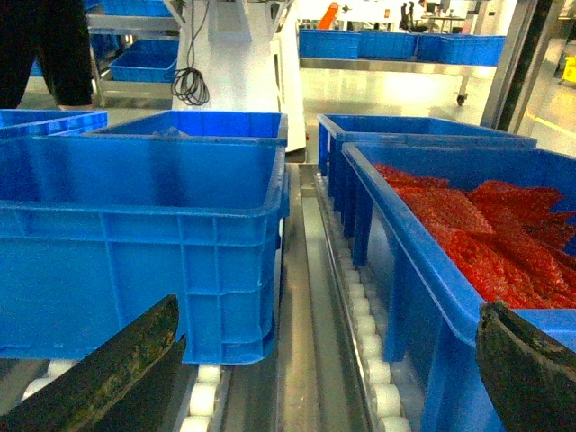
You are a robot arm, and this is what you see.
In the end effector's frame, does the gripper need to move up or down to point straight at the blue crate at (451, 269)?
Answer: Down.
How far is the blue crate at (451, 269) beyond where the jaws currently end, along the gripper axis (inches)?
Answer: Around 4.0in.
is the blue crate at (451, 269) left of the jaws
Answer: No.
